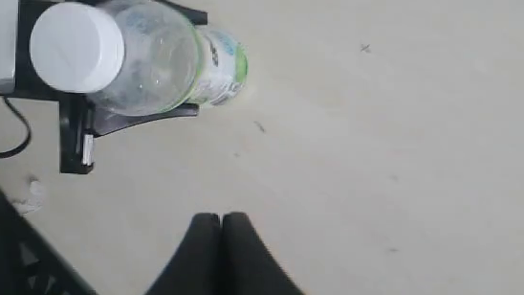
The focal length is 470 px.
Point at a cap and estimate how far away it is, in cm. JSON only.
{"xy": [76, 47], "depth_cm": 20.8}
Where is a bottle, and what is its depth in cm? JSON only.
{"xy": [127, 52], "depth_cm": 22.9}
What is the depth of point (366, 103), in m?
0.375
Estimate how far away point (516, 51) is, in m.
0.335
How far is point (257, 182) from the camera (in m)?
0.403
